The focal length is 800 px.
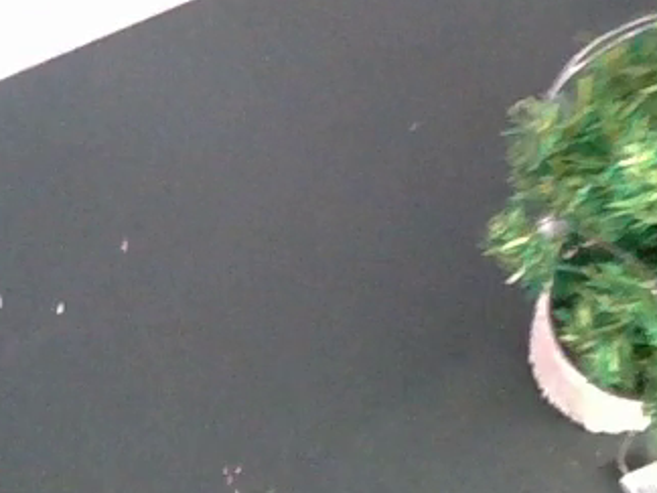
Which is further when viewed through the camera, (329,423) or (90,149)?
(90,149)

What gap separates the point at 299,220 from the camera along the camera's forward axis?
550mm

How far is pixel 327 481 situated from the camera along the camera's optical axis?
464 millimetres

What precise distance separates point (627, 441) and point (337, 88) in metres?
0.321

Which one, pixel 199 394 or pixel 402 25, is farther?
pixel 402 25

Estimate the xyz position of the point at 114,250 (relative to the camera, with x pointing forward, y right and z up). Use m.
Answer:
(0.539, -0.143, -0.002)

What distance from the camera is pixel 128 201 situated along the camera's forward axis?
55.7cm

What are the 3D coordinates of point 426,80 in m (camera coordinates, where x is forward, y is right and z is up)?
(0.613, 0.076, 0.129)

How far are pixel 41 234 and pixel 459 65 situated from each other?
0.334 metres

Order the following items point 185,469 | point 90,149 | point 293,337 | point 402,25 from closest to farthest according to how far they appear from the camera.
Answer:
point 185,469 → point 293,337 → point 90,149 → point 402,25

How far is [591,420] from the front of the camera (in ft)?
1.511

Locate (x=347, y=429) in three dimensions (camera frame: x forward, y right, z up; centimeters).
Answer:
(47.9, 1.2, -10.8)

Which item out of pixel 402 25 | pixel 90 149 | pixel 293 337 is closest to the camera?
pixel 293 337

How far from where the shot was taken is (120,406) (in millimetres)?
486

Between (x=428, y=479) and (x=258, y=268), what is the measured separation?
0.173 metres

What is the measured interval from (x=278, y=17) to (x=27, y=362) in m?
0.330

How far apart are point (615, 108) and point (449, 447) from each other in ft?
0.829

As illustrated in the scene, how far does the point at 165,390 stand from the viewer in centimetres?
49.1

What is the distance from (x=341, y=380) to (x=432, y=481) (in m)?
0.081

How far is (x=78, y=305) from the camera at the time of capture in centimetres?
51.8

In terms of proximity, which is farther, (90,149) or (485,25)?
(485,25)

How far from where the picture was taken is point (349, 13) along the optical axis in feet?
2.122

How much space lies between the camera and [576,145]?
30.1cm
